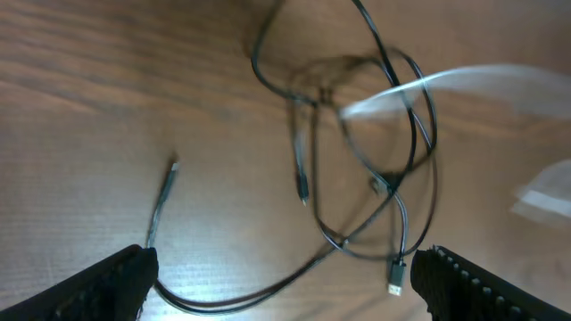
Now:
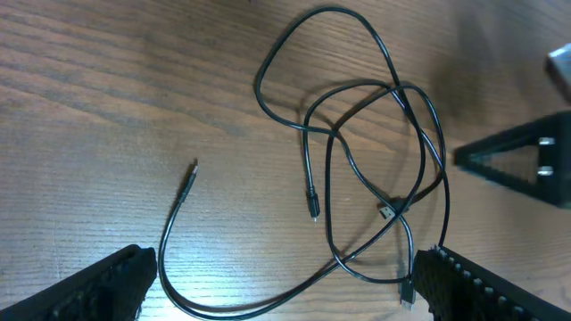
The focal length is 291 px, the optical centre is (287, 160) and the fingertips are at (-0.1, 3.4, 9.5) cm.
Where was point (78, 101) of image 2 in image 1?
[57, 88]
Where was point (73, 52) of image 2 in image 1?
[49, 37]
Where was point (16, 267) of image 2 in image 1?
[5, 262]
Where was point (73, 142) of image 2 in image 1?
[55, 131]
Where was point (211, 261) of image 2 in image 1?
[205, 249]
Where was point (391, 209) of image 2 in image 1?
[384, 186]
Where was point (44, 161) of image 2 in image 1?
[25, 152]
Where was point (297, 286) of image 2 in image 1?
[293, 274]
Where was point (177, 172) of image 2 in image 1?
[164, 160]
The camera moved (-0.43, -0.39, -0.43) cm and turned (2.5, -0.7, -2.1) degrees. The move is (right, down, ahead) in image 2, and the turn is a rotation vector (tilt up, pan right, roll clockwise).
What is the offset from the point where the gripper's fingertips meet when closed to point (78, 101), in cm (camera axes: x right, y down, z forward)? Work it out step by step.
Match in image 1: (57, 88)
Lens distortion: small
Corrected for the turn = (57, 88) rotated by (-2.5, 0.7, 2.1) degrees = (68, 94)
Disparity in x = 68 − 78 = -10 px
Pixels from centre = 68 − 287 = -219 px
Depth = (focal length × move right − pixels from centre × move ahead) ÷ disparity = (291 × (-0.43) − (-219) × (-0.43)) ÷ (-10) = (-125.13 − 94.17) ÷ (-10) = -219.3 ÷ (-10) = 21.9 cm
Right of the camera ≈ -16.0 cm
Down from the camera ≈ -4.6 cm
From the fingertips = (right, down, depth) − fingertips = (-16.0, -4.6, 21.9) − (-0.1, 3.4, 9.5) = (-15.9, -8.0, 12.4) cm
Between the fingers? no
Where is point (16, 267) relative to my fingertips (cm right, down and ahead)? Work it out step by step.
Match in image 1: (5, 262)
Lens distortion: small
Corrected for the turn = (5, 262) rotated by (-2.5, 0.7, 2.1) degrees = (4, 265)
Disparity in x = 4 − 16 = -12 px
Pixels from centre = 4 − 287 = -283 px
Depth = (focal length × move right − pixels from centre × move ahead) ÷ disparity = (291 × (-0.43) − (-283) × (-0.43)) ÷ (-12) = (-125.13 − 121.69) ÷ (-12) = -246.82 ÷ (-12) = 20.6 cm
Right of the camera ≈ -19.4 cm
Down from the camera ≈ 7.7 cm
From the fingertips = (right, down, depth) − fingertips = (-19.4, 7.7, 20.6) − (-0.1, 3.4, 9.5) = (-19.3, 4.3, 11.1) cm
Between the fingers? no
